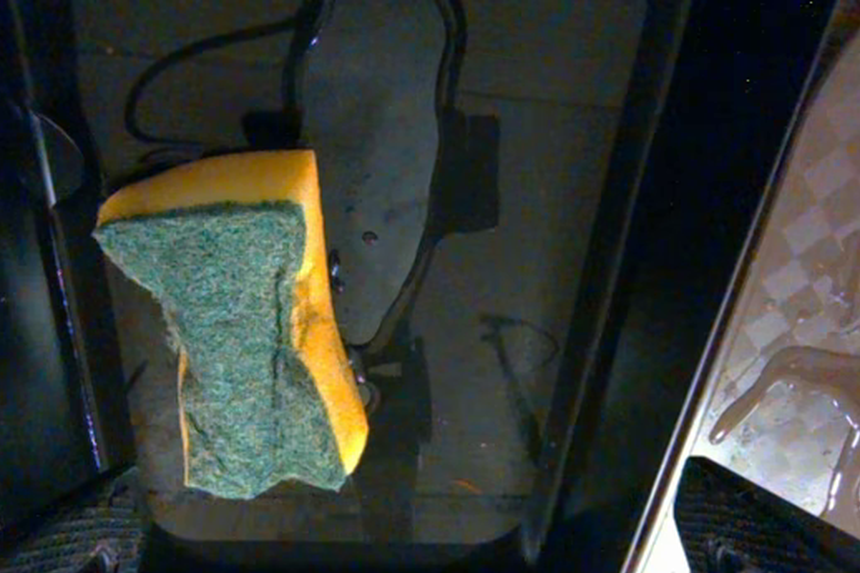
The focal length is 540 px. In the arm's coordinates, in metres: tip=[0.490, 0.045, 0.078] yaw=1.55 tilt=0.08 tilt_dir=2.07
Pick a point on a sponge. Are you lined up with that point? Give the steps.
Sponge: at (243, 324)
Going straight down, the gripper lands at: (397, 299)
Gap right in the picture: about -0.039 m
Gap up in the picture: about 0.009 m (measured parallel to the ground, though from here the point appears below the landing spot)
Picture right, in the arm's axes = (cos(yaw), sin(yaw)) = (cos(1.55), sin(1.55)) = (0.021, 1.000)
Picture up, in the arm's axes = (-sin(yaw), cos(yaw)) = (-1.000, 0.021)
Move = gap right * picture right + gap up * picture up = -0.039 * (0.021, 1.000) + 0.009 * (-1.000, 0.021) = (-0.010, -0.039) m
Goal = tip + move = (0.490, 0.045) + (-0.010, -0.039) = (0.480, 0.006) m
Distance to move = sqrt((-0.010)^2 + (-0.039)^2) = 0.040 m
Lined up (within 0.02 m)? 0.040 >= 0.02, so no
